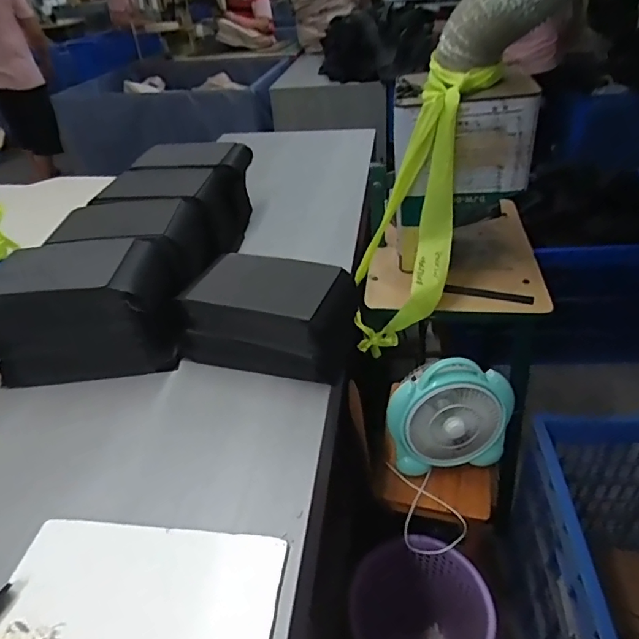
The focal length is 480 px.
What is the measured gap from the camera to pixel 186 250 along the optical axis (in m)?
0.876

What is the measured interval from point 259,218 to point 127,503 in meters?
1.146

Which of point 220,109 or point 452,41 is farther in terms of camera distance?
point 220,109

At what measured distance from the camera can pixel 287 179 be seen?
162.4 cm

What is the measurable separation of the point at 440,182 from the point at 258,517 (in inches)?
23.73

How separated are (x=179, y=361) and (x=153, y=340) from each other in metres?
0.073

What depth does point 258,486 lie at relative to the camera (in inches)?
24.94

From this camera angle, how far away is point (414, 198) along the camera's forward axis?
2.823 ft

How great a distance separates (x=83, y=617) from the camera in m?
0.514

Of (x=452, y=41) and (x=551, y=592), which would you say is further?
(x=551, y=592)

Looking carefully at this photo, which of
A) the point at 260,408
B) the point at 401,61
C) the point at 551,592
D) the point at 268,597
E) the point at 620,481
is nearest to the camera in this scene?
the point at 268,597

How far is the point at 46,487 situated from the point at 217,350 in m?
0.308

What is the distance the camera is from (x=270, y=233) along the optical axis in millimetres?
1455

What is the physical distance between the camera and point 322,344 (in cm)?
75.1

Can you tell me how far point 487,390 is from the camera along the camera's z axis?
88.1 centimetres

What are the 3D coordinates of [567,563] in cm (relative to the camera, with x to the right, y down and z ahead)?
(41.4, 40.8, 80.4)

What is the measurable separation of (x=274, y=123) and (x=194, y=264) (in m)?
1.716

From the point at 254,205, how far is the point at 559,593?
1.362 meters

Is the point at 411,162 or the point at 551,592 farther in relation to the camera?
the point at 551,592

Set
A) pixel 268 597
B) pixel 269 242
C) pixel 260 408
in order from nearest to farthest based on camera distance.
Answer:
pixel 268 597 → pixel 260 408 → pixel 269 242

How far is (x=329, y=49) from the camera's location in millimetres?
2373

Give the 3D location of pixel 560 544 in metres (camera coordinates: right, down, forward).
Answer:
(0.425, 0.397, 0.851)

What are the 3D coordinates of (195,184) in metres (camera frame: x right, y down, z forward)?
(-0.262, -0.284, 1.015)
